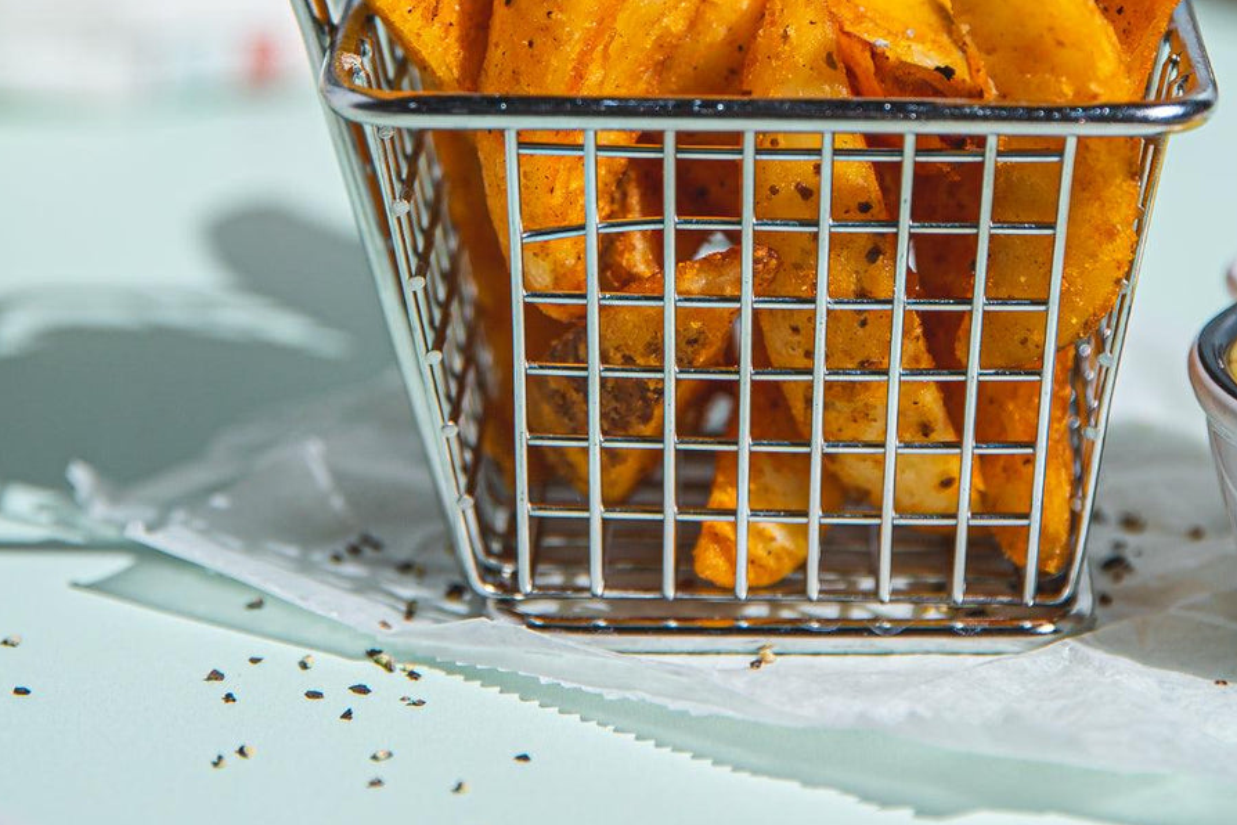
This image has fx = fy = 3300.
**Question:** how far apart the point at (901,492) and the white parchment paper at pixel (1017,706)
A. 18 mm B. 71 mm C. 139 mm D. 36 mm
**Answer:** D

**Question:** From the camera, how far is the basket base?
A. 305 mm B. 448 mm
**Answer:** B

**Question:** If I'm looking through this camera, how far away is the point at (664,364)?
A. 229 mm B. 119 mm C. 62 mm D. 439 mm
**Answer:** D

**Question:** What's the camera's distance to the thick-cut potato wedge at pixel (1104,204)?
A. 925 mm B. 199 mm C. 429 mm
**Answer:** C

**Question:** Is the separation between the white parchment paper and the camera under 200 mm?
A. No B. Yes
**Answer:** A

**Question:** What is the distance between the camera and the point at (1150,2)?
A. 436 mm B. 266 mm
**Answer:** A

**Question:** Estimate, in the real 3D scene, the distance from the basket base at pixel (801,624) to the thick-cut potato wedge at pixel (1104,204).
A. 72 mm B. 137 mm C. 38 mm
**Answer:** A

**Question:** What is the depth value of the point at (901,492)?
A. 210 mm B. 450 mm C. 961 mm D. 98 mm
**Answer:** B

